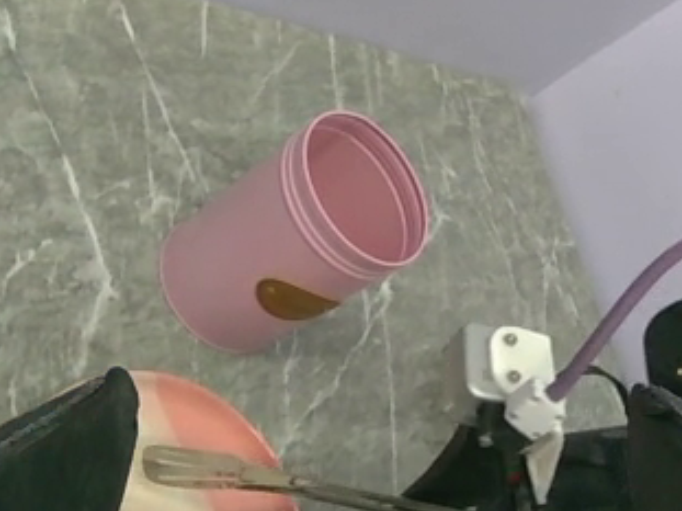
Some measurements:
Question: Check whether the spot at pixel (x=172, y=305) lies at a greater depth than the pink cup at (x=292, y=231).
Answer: yes

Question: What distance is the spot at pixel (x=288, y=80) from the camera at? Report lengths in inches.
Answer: 30.7 inches

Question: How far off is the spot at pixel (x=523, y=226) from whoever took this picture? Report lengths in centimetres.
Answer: 95.5 centimetres

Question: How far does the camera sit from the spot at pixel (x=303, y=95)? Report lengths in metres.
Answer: 0.786 metres

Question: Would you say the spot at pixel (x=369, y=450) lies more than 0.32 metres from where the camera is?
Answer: yes

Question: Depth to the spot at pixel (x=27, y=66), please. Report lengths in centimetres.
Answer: 59.8 centimetres

